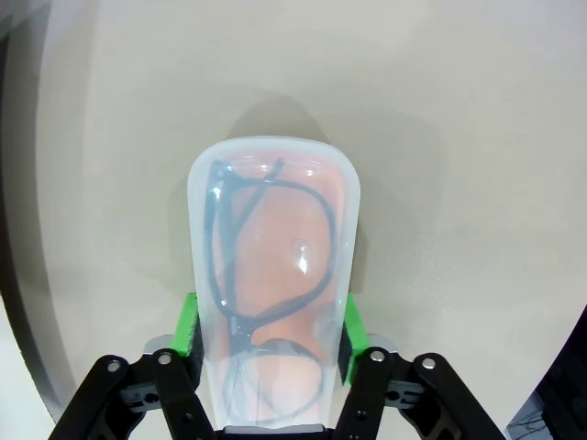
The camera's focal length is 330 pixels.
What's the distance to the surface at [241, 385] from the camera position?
~135 mm
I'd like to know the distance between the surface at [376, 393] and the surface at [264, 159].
~85 mm
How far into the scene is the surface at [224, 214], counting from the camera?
~118 mm
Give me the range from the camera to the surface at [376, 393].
~87 mm
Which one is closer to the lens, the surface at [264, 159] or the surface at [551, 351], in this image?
The surface at [264, 159]
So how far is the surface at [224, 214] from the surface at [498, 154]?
~122 mm
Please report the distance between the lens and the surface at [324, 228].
~121 mm
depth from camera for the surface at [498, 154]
~128 mm
